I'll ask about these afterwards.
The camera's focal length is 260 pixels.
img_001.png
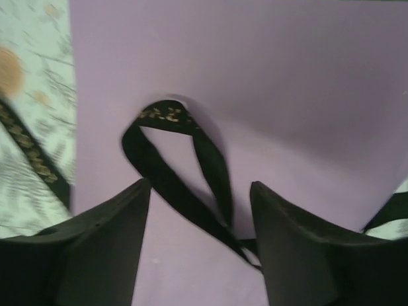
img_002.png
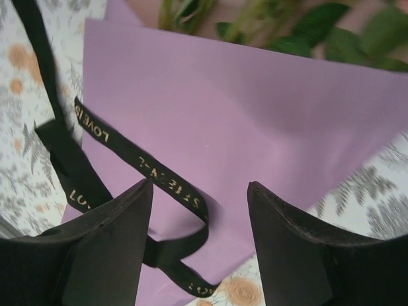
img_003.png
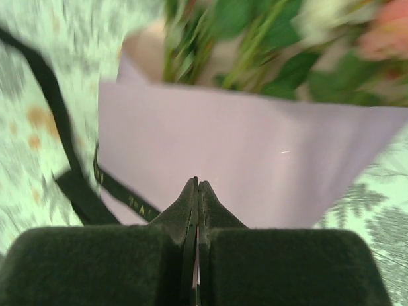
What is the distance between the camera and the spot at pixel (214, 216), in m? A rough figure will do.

0.09 meters

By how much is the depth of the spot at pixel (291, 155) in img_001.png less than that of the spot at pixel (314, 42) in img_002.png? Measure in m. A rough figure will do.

0.03 meters

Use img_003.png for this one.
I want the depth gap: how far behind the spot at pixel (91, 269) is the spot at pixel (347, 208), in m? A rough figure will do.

0.23 meters

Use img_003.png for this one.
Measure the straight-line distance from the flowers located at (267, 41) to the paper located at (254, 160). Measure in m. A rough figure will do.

0.10 meters

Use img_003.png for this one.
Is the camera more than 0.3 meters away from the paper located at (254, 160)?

no

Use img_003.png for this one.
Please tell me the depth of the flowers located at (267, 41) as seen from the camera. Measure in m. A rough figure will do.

0.22 meters

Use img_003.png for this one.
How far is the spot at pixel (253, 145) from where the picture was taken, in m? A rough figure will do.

0.23 meters

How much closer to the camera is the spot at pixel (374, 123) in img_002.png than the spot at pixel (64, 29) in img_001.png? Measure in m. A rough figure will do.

0.04 meters

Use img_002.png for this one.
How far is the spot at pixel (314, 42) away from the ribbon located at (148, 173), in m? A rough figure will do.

0.19 meters

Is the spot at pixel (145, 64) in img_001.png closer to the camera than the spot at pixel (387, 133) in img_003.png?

yes

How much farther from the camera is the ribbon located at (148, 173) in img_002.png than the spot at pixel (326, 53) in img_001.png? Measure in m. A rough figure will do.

0.12 meters

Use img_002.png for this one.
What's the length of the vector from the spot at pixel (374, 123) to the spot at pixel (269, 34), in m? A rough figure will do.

0.10 meters

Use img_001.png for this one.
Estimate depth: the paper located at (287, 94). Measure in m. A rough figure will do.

0.16 meters

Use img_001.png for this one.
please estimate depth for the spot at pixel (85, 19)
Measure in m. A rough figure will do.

0.17 meters

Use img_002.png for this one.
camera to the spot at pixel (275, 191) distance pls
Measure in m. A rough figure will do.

0.21 meters

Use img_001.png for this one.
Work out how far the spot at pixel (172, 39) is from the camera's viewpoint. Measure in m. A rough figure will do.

0.16 meters

